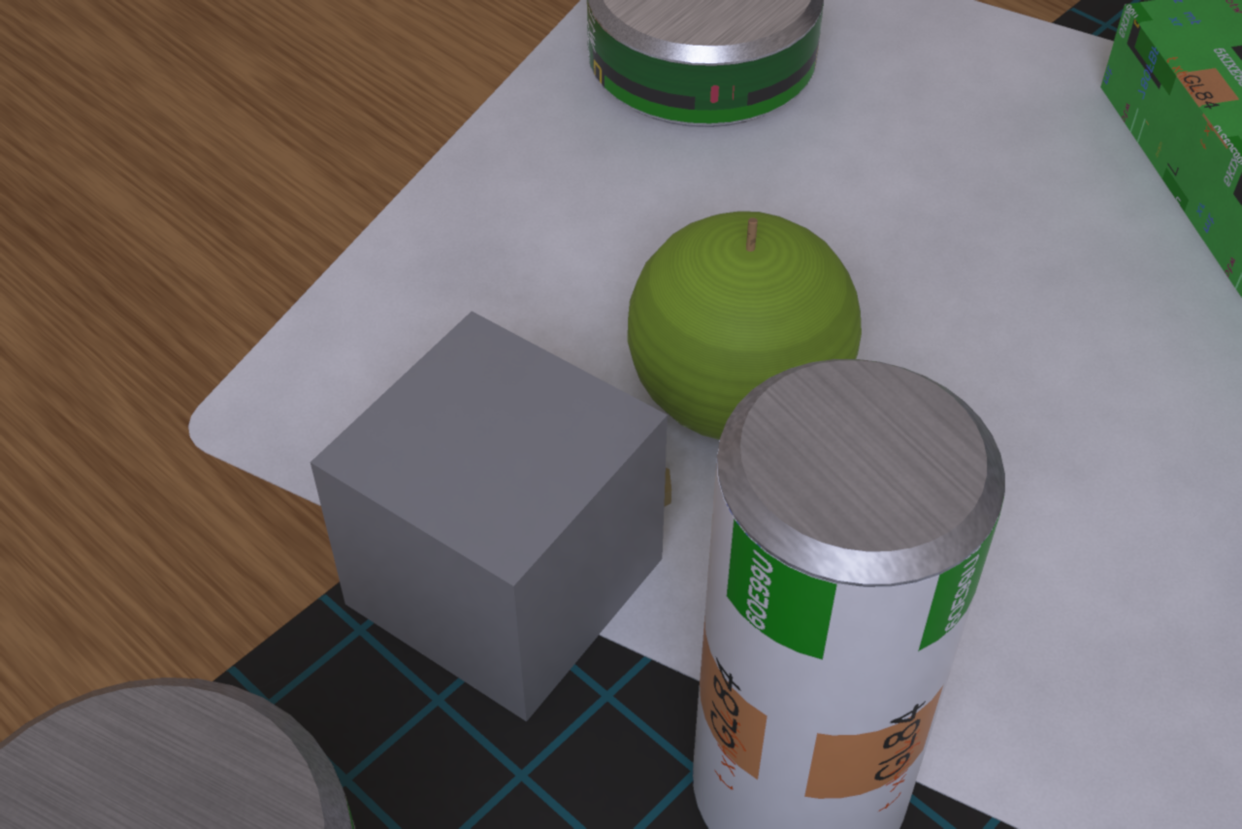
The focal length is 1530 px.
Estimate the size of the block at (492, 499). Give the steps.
True size ~ 8.7 cm
Opposite edges: (402, 639), (578, 367)
Apparent size = sqrt((578 - 402)**2 + (639 - 367)**2) = 324 px
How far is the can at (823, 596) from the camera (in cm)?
29.6
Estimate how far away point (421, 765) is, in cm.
38.8
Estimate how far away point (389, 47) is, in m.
1.837
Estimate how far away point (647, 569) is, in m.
0.421
